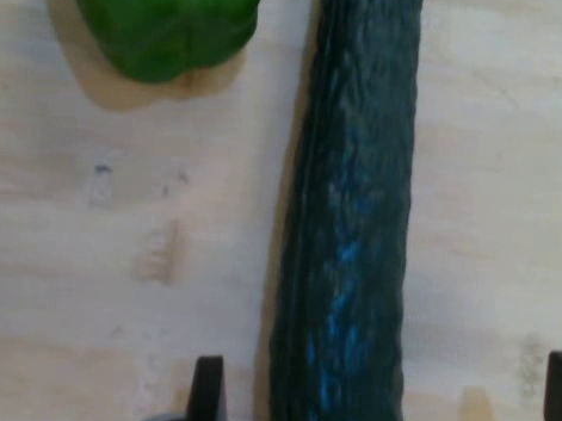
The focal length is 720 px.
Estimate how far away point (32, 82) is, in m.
0.258
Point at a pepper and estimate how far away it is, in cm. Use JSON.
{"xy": [164, 22], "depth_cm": 21.0}
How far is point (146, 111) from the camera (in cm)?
25.5
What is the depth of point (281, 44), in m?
0.264
